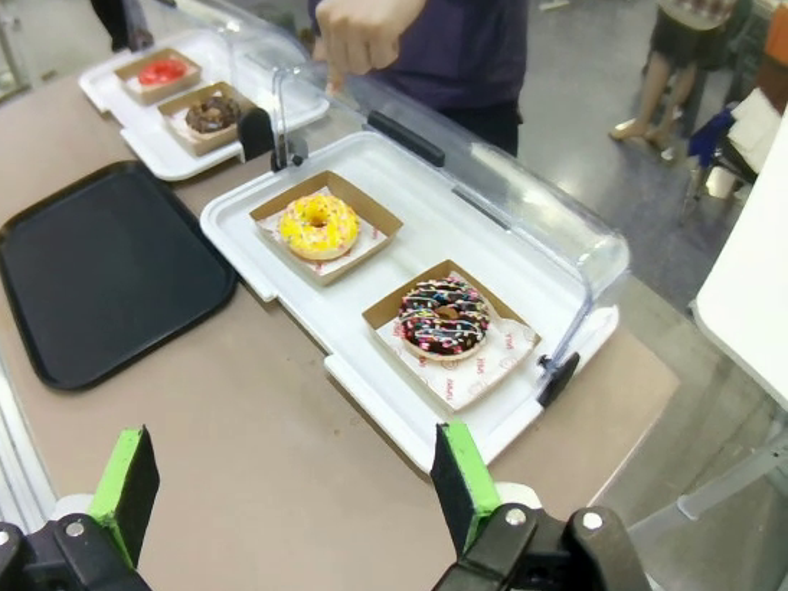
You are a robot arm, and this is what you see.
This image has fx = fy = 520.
**Is the yellow donut less than 2 inches wide from edge to edge?**
No

**In the picture, would the white tray at (x=447, y=229) be moved right or left to get to the yellow donut?**
Left

**Please say whether the white tray at (x=447, y=229) appears left or right of the brown cardboard square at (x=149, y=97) in the photo.**
Right

**in the photo, does the white tray at (x=447, y=229) have to go down or up to get to the brown cardboard square?**
Up

**Please say whether the black tray at (x=111, y=270) appears left or right of the yellow donut in the photo.**
Left

**Considering only the image's vertical axis, to reach the brown cardboard square, which way does the black tray at (x=111, y=270) need to move?**
Up

